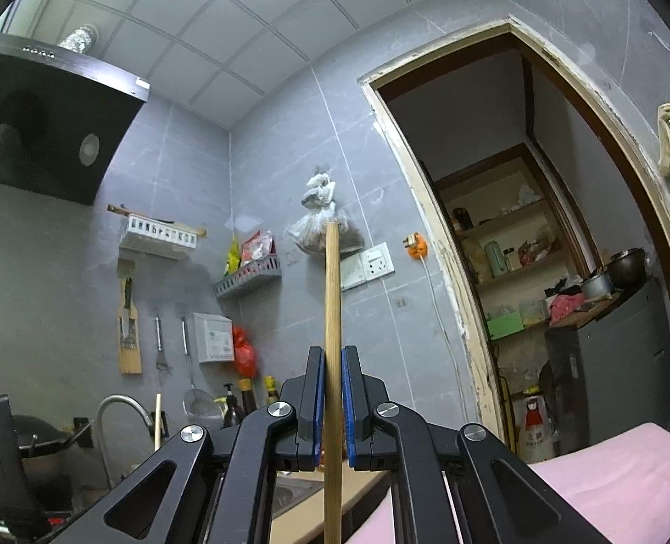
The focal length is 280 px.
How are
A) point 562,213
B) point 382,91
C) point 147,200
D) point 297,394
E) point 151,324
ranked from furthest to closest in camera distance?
1. point 562,213
2. point 382,91
3. point 147,200
4. point 151,324
5. point 297,394

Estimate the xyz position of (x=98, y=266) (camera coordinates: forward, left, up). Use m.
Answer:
(0.614, 0.693, 0.024)

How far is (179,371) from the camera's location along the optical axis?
73.5 cm

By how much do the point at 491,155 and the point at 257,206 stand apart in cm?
174.0

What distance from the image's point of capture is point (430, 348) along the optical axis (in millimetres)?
652

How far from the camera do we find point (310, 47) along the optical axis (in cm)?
102.3

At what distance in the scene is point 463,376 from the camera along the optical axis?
0.597 m

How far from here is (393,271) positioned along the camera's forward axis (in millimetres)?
741

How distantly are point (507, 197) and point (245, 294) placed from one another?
1.881 meters

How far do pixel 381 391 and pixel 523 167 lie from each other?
222.9 centimetres

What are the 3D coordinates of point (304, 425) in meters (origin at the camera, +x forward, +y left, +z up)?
(0.069, 0.008, -0.042)

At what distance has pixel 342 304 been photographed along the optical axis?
80.4 cm

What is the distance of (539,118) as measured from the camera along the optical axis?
1181 mm

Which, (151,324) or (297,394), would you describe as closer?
(297,394)

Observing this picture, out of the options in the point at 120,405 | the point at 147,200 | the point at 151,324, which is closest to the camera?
the point at 120,405

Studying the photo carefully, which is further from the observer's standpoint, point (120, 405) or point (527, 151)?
point (527, 151)

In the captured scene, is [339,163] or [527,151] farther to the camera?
[527,151]

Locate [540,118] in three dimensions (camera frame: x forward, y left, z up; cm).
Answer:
(115.4, -122.6, 92.5)

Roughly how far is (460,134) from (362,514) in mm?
2165

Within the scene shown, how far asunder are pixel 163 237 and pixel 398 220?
689mm

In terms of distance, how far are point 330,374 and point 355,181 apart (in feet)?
2.695

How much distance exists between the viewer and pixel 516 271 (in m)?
1.596

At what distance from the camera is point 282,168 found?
3.458 ft
